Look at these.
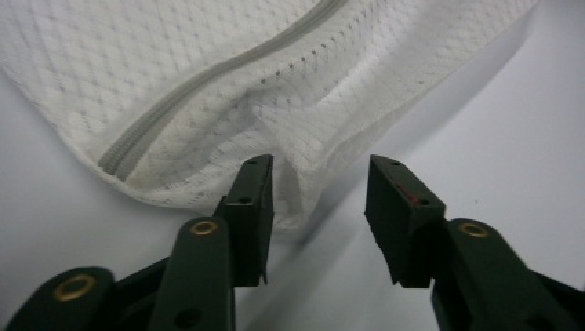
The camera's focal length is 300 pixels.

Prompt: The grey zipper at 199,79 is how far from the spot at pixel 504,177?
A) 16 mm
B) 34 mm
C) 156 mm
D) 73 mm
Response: C

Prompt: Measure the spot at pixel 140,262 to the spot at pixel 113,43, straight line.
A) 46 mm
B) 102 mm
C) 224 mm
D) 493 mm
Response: B

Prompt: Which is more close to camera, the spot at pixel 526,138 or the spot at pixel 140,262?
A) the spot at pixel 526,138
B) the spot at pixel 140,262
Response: B

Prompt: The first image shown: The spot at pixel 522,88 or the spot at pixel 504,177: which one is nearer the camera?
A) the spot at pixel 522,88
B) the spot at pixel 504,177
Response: B

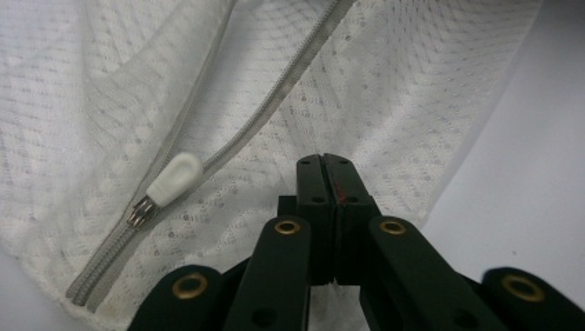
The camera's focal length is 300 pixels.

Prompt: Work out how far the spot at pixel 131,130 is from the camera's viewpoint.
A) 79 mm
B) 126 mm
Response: B

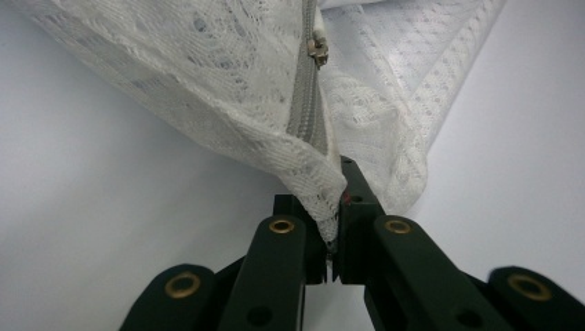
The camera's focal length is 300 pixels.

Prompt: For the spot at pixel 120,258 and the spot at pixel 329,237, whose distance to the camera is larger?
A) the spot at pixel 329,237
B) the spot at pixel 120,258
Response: B

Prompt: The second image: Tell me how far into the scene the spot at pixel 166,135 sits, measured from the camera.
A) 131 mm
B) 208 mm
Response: A

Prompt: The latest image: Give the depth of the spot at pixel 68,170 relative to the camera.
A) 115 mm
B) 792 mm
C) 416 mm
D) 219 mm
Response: A

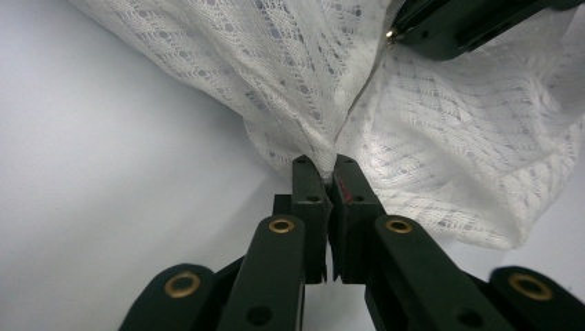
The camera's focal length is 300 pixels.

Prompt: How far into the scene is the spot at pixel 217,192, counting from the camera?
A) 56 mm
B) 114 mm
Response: B

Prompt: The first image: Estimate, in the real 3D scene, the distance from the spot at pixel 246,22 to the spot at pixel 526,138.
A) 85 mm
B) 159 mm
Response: B

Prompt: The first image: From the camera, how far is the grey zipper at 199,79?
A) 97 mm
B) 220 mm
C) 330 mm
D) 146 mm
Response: D

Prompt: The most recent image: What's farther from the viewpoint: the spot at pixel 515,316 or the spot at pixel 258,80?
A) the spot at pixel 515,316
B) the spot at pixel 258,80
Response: B

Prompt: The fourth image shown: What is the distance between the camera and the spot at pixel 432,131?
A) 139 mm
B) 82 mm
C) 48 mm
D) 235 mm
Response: A

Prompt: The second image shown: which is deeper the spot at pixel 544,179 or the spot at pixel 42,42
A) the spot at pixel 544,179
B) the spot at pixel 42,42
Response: B

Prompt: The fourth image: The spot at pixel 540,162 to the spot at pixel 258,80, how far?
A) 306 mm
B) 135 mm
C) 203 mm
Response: B

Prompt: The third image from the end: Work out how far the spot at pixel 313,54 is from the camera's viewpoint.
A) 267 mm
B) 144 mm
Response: B

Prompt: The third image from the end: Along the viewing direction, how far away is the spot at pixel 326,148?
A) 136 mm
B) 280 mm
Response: A

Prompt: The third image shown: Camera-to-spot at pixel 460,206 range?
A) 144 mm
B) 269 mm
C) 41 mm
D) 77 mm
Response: A

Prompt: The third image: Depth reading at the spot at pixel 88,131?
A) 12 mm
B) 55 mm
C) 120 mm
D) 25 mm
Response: C

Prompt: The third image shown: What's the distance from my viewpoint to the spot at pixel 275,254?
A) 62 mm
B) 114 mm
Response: A

